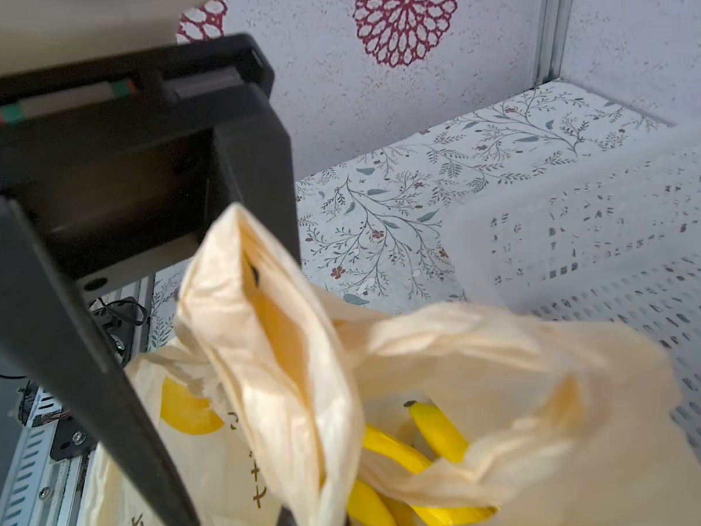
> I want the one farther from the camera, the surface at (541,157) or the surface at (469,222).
The surface at (541,157).
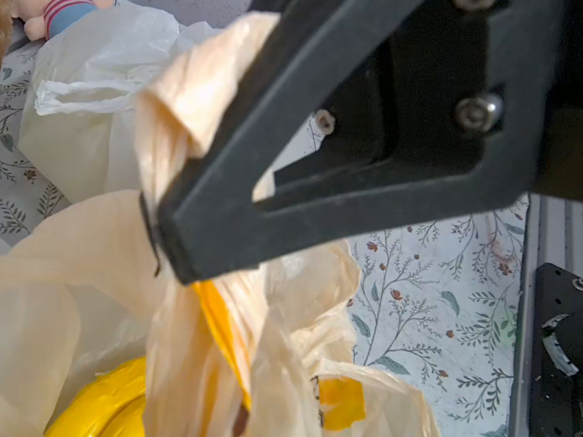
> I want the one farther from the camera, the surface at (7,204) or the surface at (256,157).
The surface at (7,204).
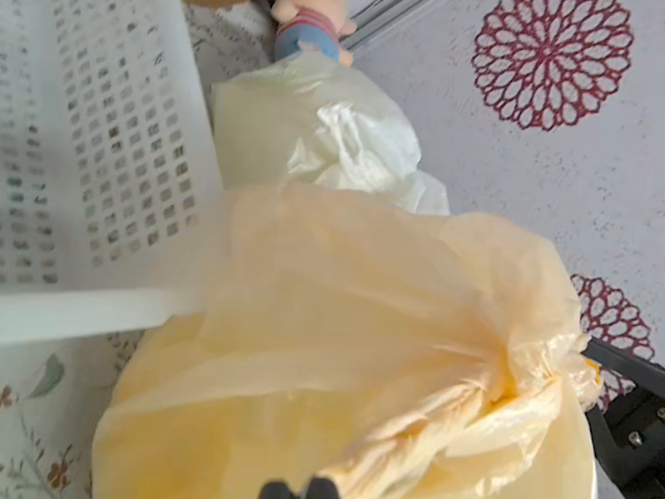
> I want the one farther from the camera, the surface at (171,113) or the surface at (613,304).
The surface at (613,304).
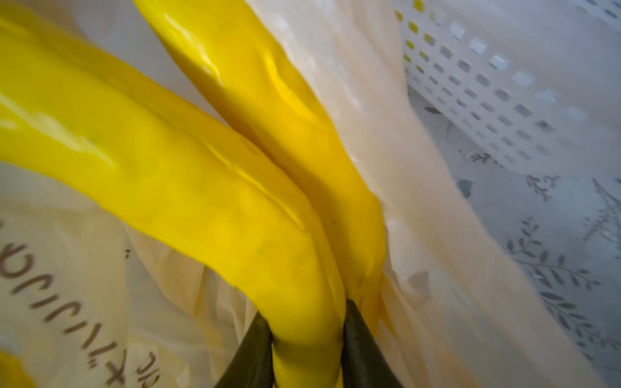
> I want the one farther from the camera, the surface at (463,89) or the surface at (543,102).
The surface at (463,89).
